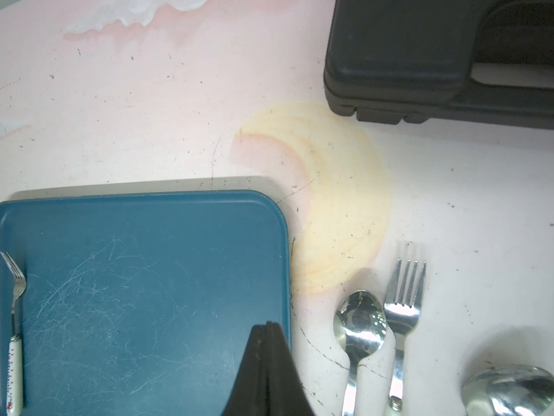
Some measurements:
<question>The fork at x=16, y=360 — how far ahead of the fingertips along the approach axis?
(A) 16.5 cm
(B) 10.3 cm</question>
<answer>(B) 10.3 cm</answer>
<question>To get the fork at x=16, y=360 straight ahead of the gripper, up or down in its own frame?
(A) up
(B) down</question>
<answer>(B) down</answer>
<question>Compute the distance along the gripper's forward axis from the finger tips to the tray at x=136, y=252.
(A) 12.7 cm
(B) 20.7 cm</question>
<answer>(A) 12.7 cm</answer>
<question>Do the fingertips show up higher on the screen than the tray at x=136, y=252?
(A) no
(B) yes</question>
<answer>(A) no</answer>
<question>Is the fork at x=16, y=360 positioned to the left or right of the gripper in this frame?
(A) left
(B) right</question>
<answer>(A) left</answer>
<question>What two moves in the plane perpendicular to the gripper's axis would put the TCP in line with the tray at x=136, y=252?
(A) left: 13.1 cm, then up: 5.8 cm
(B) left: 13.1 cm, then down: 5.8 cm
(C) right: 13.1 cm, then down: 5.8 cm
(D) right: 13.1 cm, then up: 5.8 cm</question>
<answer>(B) left: 13.1 cm, then down: 5.8 cm</answer>
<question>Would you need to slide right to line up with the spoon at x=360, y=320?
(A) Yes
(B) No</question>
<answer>(A) Yes</answer>
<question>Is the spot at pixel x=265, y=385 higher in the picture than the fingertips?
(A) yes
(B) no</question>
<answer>(B) no</answer>
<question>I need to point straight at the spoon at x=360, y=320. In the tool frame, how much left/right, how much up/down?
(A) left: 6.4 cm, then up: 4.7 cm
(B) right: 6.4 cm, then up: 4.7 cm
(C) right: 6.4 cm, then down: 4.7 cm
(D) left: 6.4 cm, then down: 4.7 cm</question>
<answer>(C) right: 6.4 cm, then down: 4.7 cm</answer>
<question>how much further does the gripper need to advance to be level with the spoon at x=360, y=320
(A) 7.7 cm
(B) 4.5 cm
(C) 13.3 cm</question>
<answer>(B) 4.5 cm</answer>
